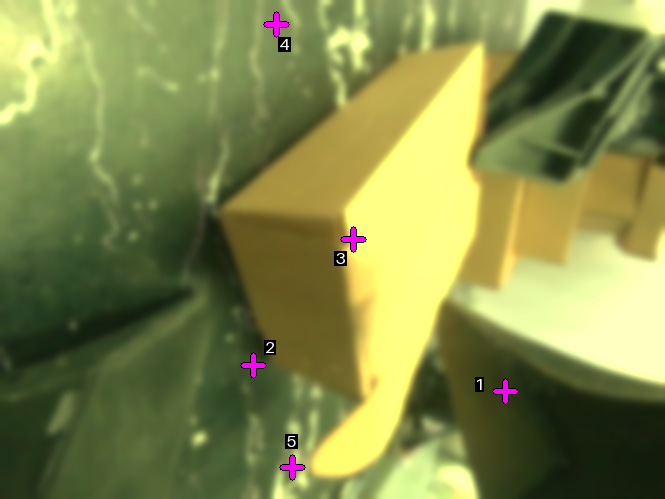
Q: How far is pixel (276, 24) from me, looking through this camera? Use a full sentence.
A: The depth of pixel (276, 24) is 6.1 inches.
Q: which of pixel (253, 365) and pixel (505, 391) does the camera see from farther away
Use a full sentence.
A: Between pixel (253, 365) and pixel (505, 391), the one lying at greater depth is pixel (253, 365).
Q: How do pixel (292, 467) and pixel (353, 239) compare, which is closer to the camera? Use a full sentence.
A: Between pixel (292, 467) and pixel (353, 239), the one closer to the camera is pixel (353, 239).
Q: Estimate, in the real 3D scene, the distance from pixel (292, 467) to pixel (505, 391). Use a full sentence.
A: The 3D distance between pixel (292, 467) and pixel (505, 391) comes to 7.8 inches.
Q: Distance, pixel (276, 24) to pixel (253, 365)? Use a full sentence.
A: The actual distance between pixel (276, 24) and pixel (253, 365) is close to 5.7 inches.
